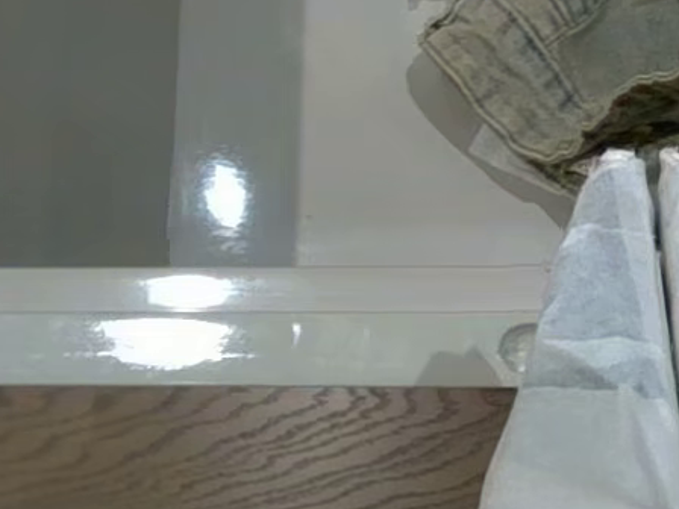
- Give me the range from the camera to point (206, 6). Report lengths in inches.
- Its depth is about 20.5 inches.
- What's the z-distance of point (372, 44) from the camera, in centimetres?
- Its depth is about 49.6 centimetres.
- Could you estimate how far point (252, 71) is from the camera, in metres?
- 0.511 metres or so.
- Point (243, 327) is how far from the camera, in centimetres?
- About 27.4 centimetres from the camera.
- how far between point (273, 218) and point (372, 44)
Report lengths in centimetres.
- About 9.8 centimetres apart.
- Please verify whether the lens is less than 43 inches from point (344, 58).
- yes
